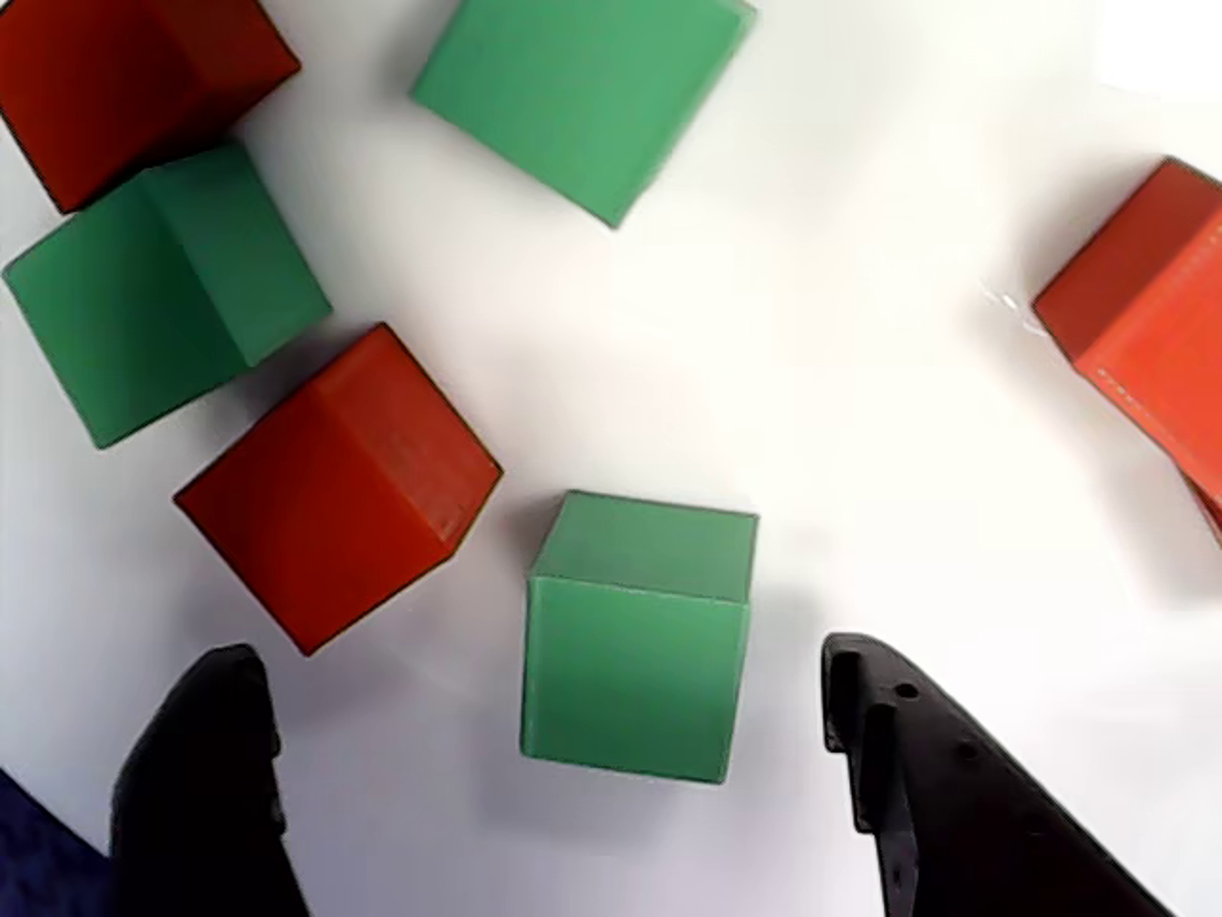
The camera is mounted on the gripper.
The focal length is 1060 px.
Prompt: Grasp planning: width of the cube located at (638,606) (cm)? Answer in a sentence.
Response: Edge to edge, the cube located at (638,606) spans 2.1 cm.

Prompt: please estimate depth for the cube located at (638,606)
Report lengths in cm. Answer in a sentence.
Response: From the lens, the cube located at (638,606) is about 9.9 cm away.

